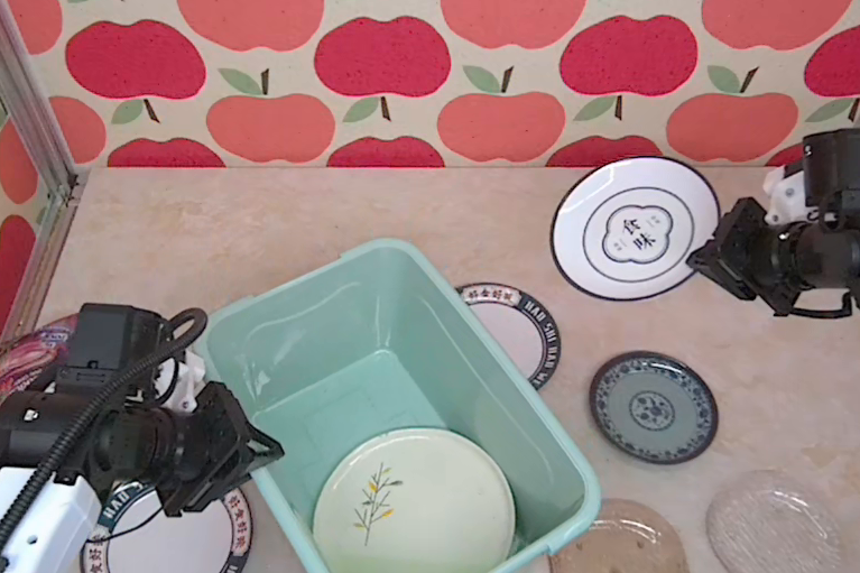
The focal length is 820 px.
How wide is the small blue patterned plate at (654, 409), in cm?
15.1
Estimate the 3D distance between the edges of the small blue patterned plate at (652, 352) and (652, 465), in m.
0.14
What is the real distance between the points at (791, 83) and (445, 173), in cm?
50.3
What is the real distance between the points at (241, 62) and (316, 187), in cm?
21.4
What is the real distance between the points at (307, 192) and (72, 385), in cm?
66.3
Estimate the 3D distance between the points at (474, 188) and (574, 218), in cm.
32.1
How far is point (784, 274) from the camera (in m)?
0.70
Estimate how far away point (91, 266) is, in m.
1.12
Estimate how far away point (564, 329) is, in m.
1.07
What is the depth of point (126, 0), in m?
1.04
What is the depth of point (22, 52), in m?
1.10
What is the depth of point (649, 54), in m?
1.12
